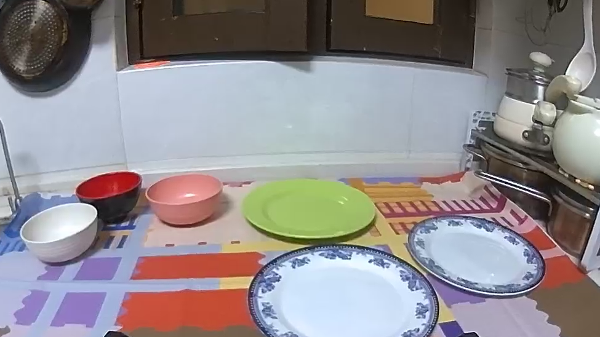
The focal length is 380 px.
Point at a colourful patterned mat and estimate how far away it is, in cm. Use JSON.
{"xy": [187, 290], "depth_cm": 44.0}
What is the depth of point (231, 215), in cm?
61.5
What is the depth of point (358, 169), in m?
0.742
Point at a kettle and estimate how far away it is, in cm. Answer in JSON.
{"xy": [593, 149], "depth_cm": 41.5}
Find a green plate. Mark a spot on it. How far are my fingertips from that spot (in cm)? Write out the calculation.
Where the fingertips would meet: at (294, 326), depth: about 12.9 cm
Green plate: at (307, 208), depth: about 63.6 cm
Ahead = object depth - fingertip depth = 63.6 - 12.9 = 50.7 cm
Right of the fingertips: about 2.6 cm
Down from the fingertips: about -5.8 cm
Distance = sqrt(ahead^2 + right^2 + down^2) = sqrt(50.7^2 + 2.6^2 + (-5.8)^2) = 51.1 cm
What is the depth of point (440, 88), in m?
0.701
